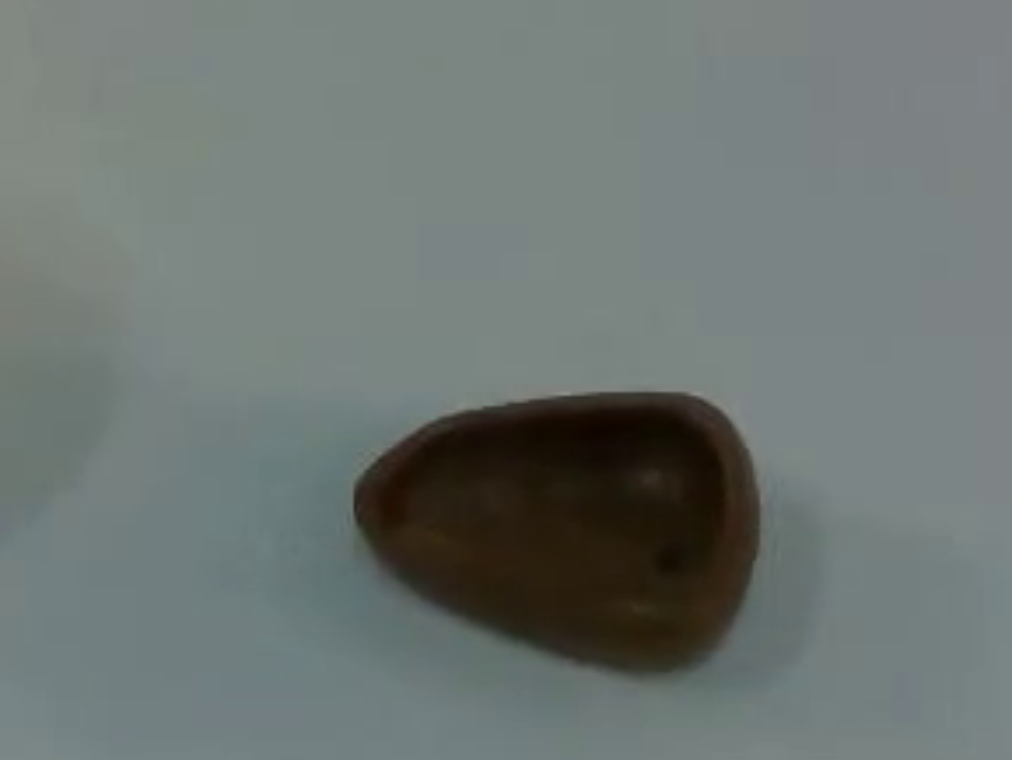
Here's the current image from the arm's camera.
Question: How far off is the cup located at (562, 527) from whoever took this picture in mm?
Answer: 514 millimetres

